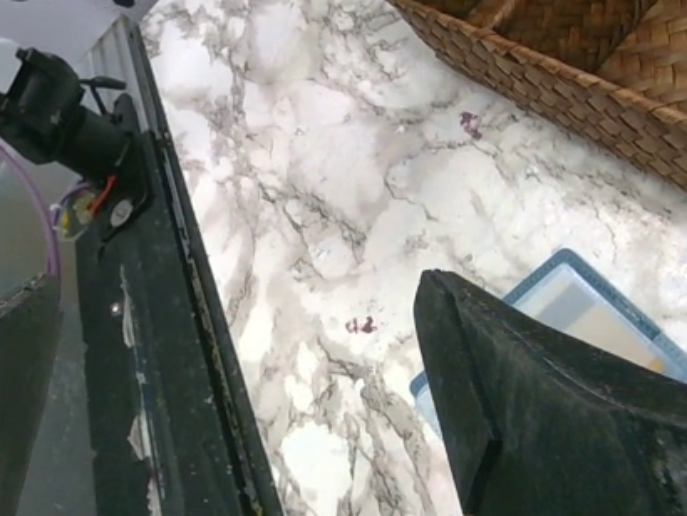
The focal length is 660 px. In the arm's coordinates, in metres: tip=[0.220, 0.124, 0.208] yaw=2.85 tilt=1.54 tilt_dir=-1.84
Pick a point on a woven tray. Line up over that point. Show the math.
Woven tray: at (642, 30)
Going straight down, the gripper lands at: (567, 477)
Offset right in the picture ≈ 0.101 m
Offset up in the picture ≈ 0.198 m
Picture right, in the arm's axes = (cos(yaw), sin(yaw)) = (cos(2.85), sin(2.85)) = (-0.958, 0.287)
Picture up, in the arm's axes = (-sin(yaw), cos(yaw)) = (-0.287, -0.958)
Move = offset right × picture right + offset up × picture up = 0.101 × (-0.958, 0.287) + 0.198 × (-0.287, -0.958) = (-0.154, -0.161) m
New position = tip + move = (0.220, 0.124) + (-0.154, -0.161) = (0.066, -0.037) m
Distance to move = √((-0.154)² + (-0.161)²) = 0.223 m
Lined up to begin with (within 0.02 m)? 0.223 ≥ 0.02, so no
